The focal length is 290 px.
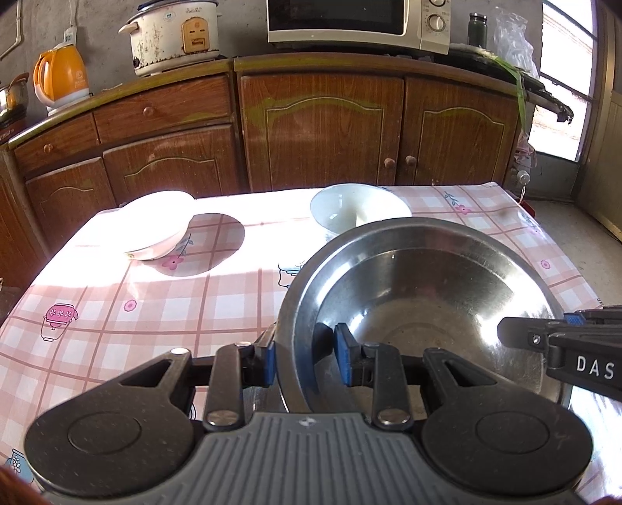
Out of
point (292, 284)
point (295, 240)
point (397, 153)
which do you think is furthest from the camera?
point (397, 153)

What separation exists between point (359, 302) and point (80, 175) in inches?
32.37

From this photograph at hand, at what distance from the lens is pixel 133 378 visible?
7.0cm

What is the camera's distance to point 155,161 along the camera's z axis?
2.014ft

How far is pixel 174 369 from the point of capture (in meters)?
0.078

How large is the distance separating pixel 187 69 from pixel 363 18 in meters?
0.421

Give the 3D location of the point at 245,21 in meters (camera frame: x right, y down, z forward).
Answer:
(-0.227, -0.870, 0.738)

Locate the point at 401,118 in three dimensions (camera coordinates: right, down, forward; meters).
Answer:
(0.216, -0.346, 0.596)

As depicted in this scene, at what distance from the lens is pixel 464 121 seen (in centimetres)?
59.5

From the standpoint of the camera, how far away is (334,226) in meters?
0.385

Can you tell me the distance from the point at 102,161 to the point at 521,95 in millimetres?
1090

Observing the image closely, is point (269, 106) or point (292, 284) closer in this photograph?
point (292, 284)

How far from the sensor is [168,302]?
0.318 meters

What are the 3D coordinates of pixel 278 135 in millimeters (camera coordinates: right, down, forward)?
(-70, -295, 610)

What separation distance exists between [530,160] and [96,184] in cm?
142.5

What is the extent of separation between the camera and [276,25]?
1.613 feet

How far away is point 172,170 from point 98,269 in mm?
372

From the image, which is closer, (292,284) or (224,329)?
(292,284)

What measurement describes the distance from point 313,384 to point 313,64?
0.607 metres

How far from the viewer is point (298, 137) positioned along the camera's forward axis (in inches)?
24.24

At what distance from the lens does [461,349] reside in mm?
164

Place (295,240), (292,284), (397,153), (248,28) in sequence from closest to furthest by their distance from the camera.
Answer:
(292,284), (295,240), (397,153), (248,28)
